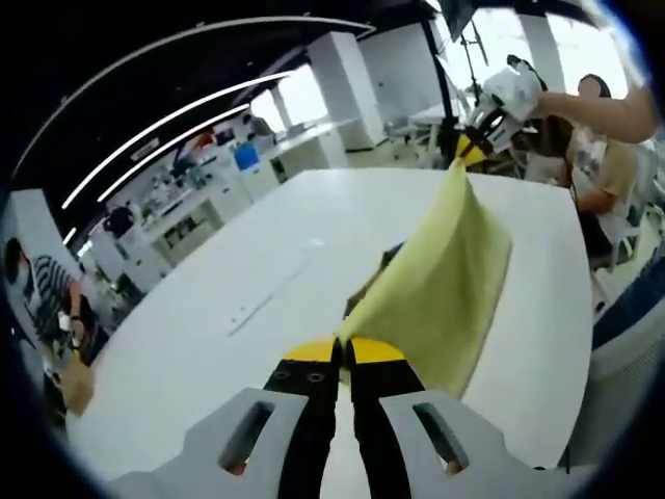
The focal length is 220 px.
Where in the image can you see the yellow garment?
(442, 286)

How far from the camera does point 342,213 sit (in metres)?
0.611

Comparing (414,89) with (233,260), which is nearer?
(233,260)

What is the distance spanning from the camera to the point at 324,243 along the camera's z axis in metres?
0.522

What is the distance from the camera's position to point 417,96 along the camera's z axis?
353.0 cm

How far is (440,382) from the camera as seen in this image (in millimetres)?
173

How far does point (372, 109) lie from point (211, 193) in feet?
11.046

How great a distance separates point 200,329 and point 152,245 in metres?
1.923

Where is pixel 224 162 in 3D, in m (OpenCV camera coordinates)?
(-1.278, -0.894, 2.047)

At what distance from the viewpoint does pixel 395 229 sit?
0.478 metres

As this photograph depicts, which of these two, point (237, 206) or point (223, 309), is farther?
point (237, 206)

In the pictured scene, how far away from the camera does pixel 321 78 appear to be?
11.338 ft

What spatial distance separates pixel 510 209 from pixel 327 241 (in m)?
0.447

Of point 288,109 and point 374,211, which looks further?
point 288,109

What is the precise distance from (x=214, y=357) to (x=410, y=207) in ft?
1.825

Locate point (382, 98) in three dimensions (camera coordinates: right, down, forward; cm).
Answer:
(88.0, -317.4, 397.4)

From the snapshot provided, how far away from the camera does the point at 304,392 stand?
2.53 inches

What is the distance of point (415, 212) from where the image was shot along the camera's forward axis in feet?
1.657
